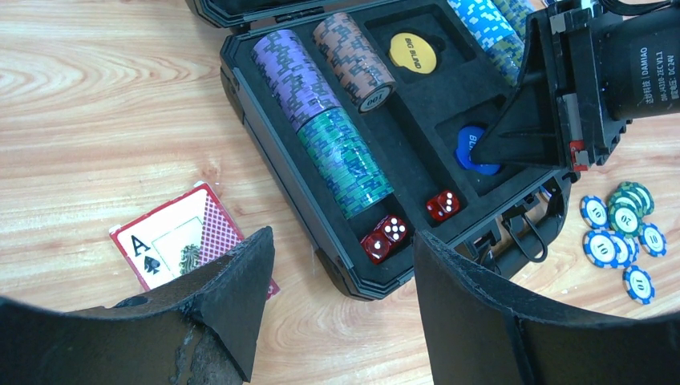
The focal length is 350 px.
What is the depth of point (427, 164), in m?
0.28
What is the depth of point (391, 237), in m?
0.24
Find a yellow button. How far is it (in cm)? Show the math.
Pixel: (411, 52)
Endpoints: (390, 45), (436, 60)
Size in the image = √((436 − 390)² + (60 − 45)²) = 48 px
Physical size ≈ 4.6 cm
Depth = focal length × physical size / size in the image = 350 × 4.6 / 48 = 33.5 cm
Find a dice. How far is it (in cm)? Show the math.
Pixel: (443, 204)
Endpoints: (430, 214), (456, 198)
Size in the image = √((456 − 430)² + (214 − 198)²) = 31 px
Physical size ≈ 2.3 cm
Depth = focal length × physical size / size in the image = 350 × 2.3 / 31 = 26.0 cm
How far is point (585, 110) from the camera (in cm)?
19.5
